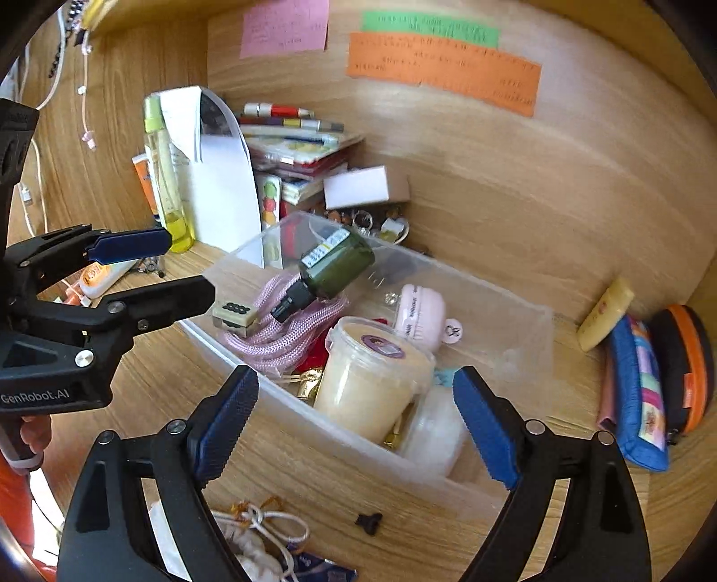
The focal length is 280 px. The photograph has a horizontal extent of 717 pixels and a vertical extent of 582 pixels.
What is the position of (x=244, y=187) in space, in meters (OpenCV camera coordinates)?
(-0.111, -0.111, 0.249)

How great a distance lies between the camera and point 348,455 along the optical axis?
16.2 centimetres

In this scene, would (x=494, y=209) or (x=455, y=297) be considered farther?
(x=494, y=209)

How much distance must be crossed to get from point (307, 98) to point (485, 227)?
0.271 meters

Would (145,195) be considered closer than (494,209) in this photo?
No

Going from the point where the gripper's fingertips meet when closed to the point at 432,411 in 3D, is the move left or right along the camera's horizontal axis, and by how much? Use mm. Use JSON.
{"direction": "right", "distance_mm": 42}

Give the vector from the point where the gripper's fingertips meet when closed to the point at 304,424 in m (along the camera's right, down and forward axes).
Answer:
(-0.032, 0.041, 0.027)

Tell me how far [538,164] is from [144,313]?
1.085 feet

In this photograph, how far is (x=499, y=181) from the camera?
0.812 ft

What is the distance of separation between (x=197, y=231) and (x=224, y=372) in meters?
0.242

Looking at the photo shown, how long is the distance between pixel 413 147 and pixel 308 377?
25.8 cm

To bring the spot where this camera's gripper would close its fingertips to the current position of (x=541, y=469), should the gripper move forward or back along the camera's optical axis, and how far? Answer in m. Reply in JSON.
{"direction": "back", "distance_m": 0.080}

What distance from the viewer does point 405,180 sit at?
289 millimetres

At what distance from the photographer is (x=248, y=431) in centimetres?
18.0

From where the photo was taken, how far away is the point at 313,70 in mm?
250

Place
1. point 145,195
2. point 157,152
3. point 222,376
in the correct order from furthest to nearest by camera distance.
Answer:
1. point 145,195
2. point 157,152
3. point 222,376

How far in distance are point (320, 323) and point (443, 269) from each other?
10.9 cm

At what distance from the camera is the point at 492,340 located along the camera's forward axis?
0.232 meters

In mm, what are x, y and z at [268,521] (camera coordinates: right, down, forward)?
(-57, 150, 133)

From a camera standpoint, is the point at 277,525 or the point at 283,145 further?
the point at 283,145

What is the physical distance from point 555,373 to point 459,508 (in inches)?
7.57

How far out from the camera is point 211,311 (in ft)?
0.668

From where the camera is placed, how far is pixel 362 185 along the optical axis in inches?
9.96

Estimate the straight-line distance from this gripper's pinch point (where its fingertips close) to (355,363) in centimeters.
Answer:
1.8

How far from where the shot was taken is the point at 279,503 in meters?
0.144

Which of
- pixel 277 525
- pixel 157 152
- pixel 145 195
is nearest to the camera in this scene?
pixel 277 525

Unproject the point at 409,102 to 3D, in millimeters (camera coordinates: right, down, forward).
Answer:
(59, -209, 239)
